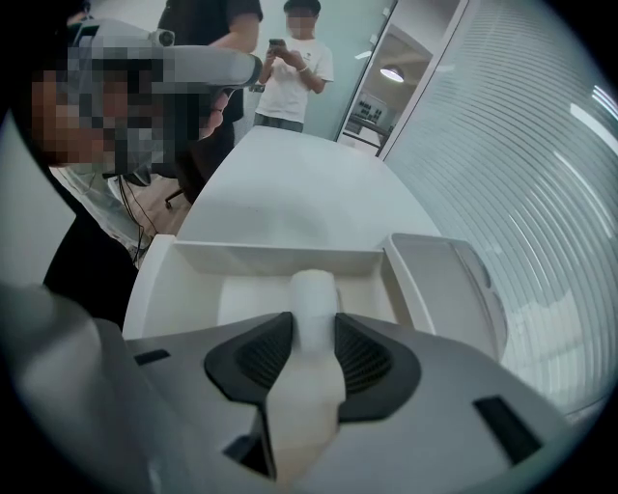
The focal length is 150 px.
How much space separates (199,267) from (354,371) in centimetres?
17.6

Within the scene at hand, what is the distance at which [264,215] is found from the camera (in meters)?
0.213

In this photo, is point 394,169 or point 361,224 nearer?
point 361,224

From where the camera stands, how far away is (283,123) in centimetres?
89.1

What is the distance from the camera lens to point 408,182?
0.483m

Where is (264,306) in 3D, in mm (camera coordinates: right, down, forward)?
(-51, 68, 147)

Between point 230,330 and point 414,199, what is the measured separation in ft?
1.988

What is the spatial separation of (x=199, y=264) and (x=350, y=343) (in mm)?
164

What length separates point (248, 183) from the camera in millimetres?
248

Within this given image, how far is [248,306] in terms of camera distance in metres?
0.143

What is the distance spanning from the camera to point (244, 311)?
0.456 feet

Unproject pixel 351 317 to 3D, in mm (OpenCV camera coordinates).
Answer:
(29, 53, 94)

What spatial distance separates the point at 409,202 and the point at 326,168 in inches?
11.56

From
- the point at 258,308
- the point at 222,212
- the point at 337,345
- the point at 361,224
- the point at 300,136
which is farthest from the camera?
the point at 300,136

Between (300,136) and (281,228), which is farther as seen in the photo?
(300,136)

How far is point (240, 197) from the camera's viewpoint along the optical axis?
222 mm

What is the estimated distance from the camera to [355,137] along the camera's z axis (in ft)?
5.552
